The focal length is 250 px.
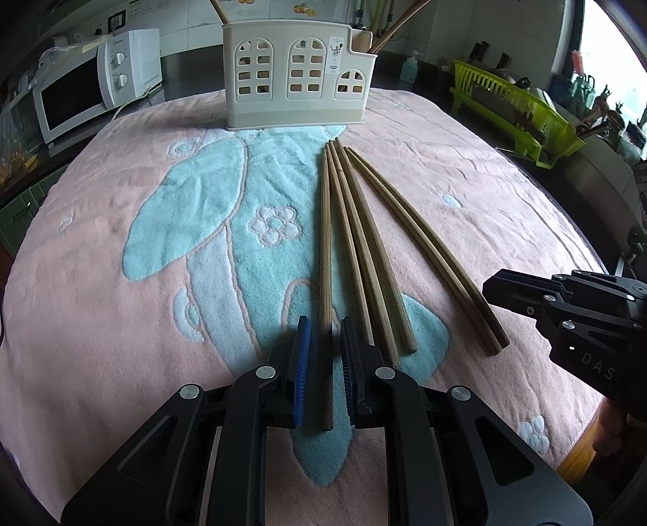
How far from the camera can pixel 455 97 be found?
0.642m

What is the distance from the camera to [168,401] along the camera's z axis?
5.6 cm

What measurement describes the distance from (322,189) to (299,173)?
0.032 metres

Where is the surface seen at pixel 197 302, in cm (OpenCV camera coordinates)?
(-7.4, 2.4, 12.9)

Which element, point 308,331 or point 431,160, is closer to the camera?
point 308,331

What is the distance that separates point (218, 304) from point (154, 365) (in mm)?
52

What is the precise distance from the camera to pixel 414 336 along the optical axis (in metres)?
0.132

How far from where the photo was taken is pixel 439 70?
737mm

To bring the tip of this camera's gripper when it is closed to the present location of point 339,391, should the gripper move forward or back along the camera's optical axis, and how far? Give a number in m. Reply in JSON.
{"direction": "back", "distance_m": 0.020}

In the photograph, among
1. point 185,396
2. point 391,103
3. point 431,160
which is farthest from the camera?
point 391,103

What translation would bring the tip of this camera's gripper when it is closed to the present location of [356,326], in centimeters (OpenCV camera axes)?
(1.7, 0.1, 0.3)

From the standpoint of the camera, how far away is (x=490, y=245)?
189 mm

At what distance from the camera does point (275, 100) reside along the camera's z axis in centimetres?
25.2

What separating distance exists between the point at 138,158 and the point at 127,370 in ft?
0.824

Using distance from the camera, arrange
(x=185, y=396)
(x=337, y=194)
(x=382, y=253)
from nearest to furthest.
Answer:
(x=185, y=396), (x=382, y=253), (x=337, y=194)

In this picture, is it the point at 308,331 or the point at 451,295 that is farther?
the point at 451,295

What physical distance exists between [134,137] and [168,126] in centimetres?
5.9

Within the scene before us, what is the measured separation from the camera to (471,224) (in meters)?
0.203

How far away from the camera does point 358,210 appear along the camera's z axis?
18.9 centimetres

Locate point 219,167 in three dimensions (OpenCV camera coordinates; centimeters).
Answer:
(-10.1, -8.9, 21.0)

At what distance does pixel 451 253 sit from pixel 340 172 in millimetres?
118

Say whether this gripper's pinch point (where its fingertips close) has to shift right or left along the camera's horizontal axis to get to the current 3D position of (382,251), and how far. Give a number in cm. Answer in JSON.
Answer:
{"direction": "right", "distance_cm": 3.8}

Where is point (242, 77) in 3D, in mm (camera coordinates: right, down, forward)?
(-96, -212, 217)

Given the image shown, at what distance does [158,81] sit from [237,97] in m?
0.755

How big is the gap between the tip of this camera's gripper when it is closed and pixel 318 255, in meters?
0.049

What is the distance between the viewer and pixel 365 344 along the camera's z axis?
0.315 feet

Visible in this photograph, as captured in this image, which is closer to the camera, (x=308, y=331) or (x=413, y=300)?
(x=308, y=331)
